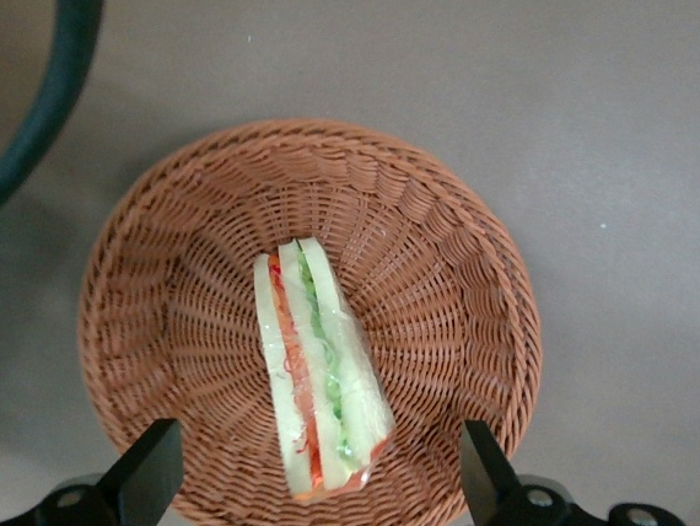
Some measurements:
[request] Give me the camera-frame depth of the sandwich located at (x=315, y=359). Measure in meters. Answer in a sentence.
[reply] It's roughly 0.270 m from the lens.
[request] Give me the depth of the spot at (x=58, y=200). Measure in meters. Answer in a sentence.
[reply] It's roughly 0.350 m from the lens.
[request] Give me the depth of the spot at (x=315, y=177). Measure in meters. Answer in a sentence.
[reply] It's roughly 0.315 m from the lens.
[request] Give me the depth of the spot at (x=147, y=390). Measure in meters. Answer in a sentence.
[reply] It's roughly 0.340 m from the lens.
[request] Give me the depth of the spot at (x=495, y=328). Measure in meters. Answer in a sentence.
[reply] It's roughly 0.299 m from the lens.
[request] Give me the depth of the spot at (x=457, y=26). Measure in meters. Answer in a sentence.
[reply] It's roughly 0.304 m from the lens.
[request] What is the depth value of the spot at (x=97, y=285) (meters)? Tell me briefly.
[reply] Estimated at 0.302 m.
